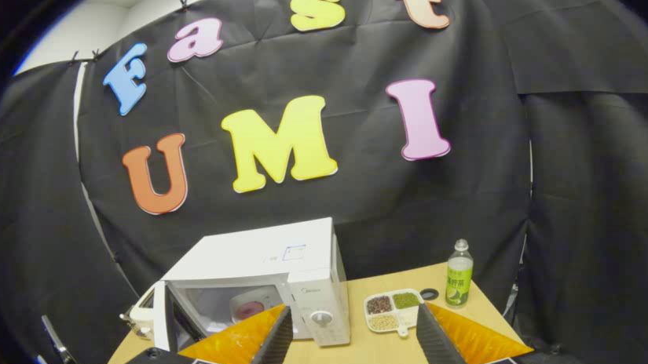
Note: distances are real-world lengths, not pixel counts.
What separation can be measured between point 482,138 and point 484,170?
0.129 metres

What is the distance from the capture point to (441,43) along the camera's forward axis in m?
0.668

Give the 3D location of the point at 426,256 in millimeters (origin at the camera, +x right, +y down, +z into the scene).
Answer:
(373, 302, 824)

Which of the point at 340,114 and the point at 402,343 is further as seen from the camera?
the point at 340,114

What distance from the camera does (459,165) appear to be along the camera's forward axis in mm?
757

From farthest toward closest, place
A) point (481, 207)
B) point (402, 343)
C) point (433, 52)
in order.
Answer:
point (481, 207)
point (433, 52)
point (402, 343)

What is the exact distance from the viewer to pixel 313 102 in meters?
0.776

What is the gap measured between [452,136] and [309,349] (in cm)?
83.3

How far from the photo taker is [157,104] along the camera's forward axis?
0.704 meters

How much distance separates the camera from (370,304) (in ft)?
1.980

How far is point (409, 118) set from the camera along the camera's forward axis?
0.746m

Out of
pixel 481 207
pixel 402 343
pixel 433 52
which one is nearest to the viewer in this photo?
pixel 402 343

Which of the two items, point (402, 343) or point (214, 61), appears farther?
point (214, 61)

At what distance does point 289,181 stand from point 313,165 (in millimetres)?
98

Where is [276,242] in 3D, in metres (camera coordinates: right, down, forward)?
(-0.122, 0.167, 0.601)

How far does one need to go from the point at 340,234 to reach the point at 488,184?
57.4 centimetres

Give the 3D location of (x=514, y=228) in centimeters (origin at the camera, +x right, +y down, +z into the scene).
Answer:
(75.6, 18.7, 77.3)

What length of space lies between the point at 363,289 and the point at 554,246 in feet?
2.465

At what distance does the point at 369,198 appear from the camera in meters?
0.806

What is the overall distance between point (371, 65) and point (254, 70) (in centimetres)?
38.4

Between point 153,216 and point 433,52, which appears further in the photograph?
point 153,216

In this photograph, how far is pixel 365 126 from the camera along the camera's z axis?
773 millimetres

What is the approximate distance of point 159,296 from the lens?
44.6cm
